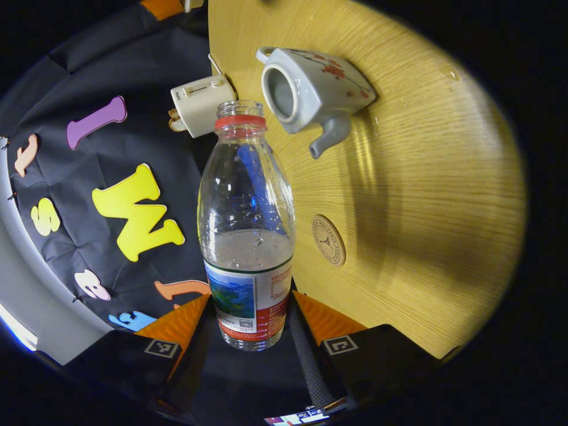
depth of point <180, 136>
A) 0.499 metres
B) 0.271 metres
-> A) 0.499 metres
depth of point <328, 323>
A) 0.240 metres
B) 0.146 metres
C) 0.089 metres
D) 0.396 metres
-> C) 0.089 metres
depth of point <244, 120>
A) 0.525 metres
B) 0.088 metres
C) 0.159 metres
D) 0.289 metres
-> B) 0.088 metres
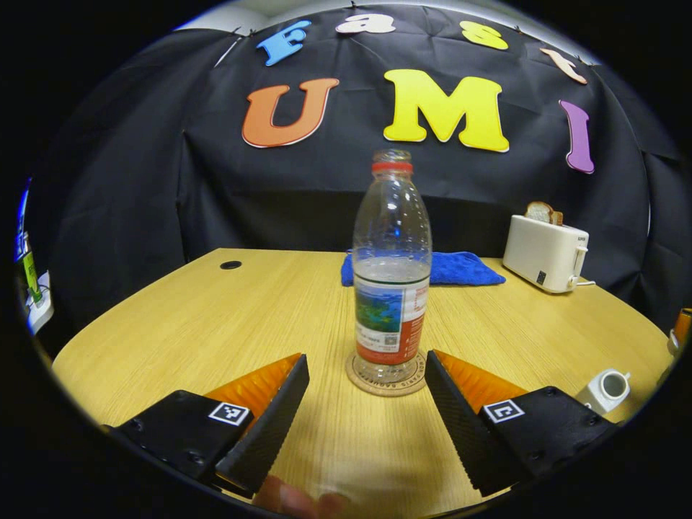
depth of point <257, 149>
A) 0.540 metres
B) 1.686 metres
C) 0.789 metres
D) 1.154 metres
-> A) 0.540 metres
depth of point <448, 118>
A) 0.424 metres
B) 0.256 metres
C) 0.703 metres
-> A) 0.424 metres
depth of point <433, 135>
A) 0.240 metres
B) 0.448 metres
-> B) 0.448 metres
